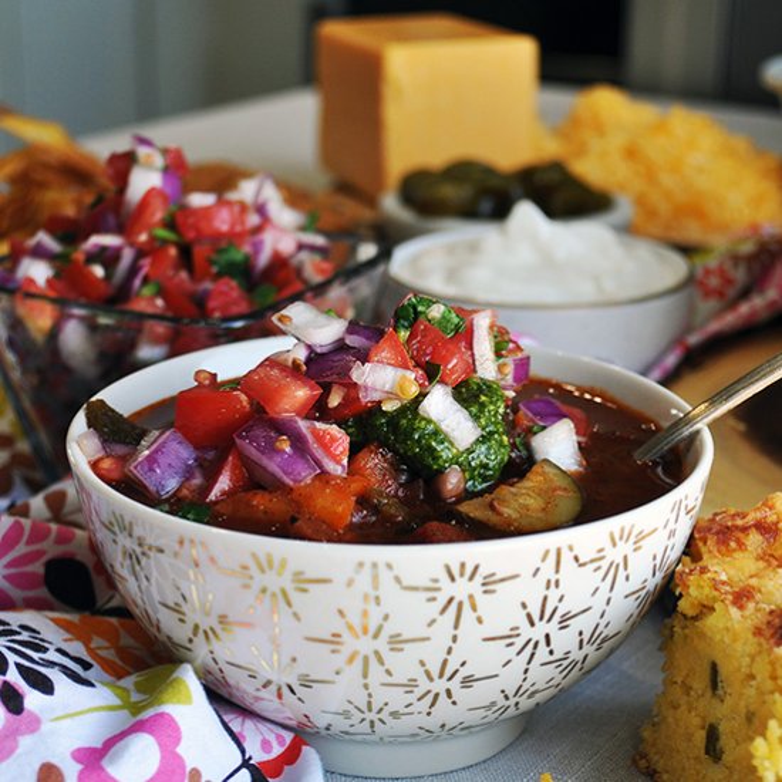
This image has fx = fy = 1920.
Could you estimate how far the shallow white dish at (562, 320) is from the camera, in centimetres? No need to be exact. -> Its depth is about 56 centimetres.
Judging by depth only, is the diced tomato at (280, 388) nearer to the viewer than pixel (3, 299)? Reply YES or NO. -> YES
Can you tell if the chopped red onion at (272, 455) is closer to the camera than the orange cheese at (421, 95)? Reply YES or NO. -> YES
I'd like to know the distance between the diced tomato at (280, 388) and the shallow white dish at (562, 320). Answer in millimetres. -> About 185 millimetres, straight-line.
